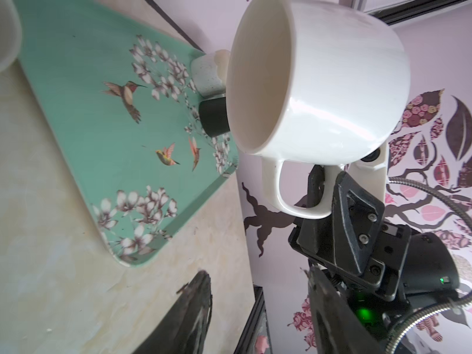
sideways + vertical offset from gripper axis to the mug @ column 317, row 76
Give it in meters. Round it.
It's 0.03 meters right and 0.08 meters up in the gripper's frame.
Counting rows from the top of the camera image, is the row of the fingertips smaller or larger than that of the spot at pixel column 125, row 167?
The row number is larger for the fingertips.
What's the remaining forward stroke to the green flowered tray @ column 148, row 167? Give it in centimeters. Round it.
That'd be 21 centimeters.
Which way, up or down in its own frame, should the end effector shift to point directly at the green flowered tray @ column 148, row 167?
Move the gripper down.
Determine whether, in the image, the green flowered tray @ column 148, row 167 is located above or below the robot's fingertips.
In the image, the green flowered tray @ column 148, row 167 is above the robot's fingertips.
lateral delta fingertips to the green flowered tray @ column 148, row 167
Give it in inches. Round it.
It's 6 inches left.
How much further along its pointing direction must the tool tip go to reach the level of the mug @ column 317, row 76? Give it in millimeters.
It's 37 millimeters.
